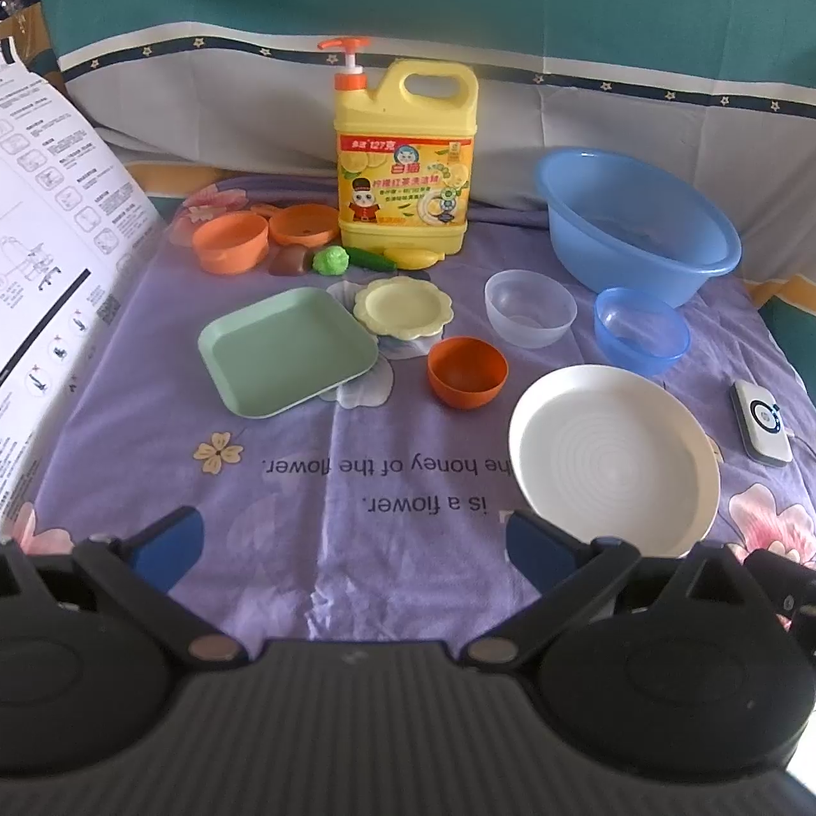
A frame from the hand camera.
The real width of the orange bowl located at column 466, row 371 is roughly 2.6 in.
In this photo, of the cream flower-shaped dish located at column 406, row 308 and the orange bowl located at column 466, row 371, the one closer to the camera is the orange bowl.
